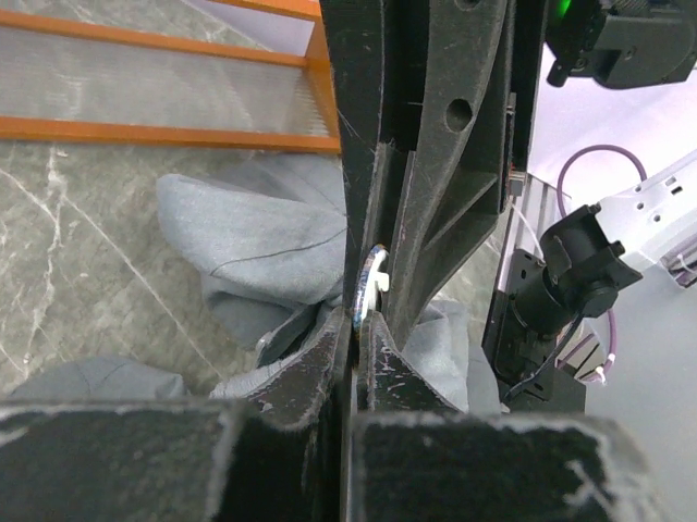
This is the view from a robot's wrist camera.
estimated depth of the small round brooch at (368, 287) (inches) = 5.7
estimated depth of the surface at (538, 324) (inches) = 19.3
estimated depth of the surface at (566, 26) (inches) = 8.7
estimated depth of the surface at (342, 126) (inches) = 6.2
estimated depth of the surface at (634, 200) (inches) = 15.7
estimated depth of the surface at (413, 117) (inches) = 6.5
